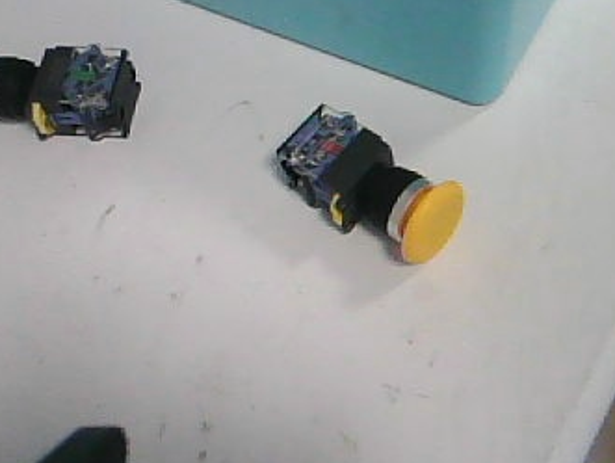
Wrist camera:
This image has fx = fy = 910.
Could you work out the distance between pixel <75, 348> and pixel <259, 344> (inches)?
~3.0 in
Of the two, pixel <207, 158> and pixel <431, 19>, which one is farther back?
pixel <207, 158>
what depth is pixel <259, 344> at
Report lengths in inches.
~14.8 in
How far into the scene is pixel <301, 452>, counting from the camera (inches)?
~13.9 in
Camera distance of pixel <75, 348> (inches)?
~15.4 in
how far away is pixel <28, 335> from the camera in this shot
Report lengths in inches.
~15.6 in
how far pixel <207, 158> from pixel <28, 335>
Report lengths in inches.
~4.2 in
Can you tell how far pixel <41, 51> is from the camera (inches)?
~18.6 in
